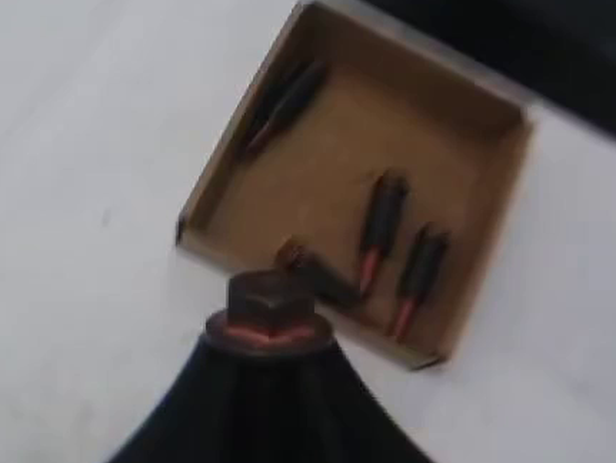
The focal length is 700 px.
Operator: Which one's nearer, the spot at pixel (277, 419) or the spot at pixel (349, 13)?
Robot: Should be the spot at pixel (277, 419).
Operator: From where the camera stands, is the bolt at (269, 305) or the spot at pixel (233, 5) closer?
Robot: Looks like the bolt at (269, 305).
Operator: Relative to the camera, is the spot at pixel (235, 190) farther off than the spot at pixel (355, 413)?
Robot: yes
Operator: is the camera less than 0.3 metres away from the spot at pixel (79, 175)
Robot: no
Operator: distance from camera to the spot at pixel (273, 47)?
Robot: That's 0.383 metres.
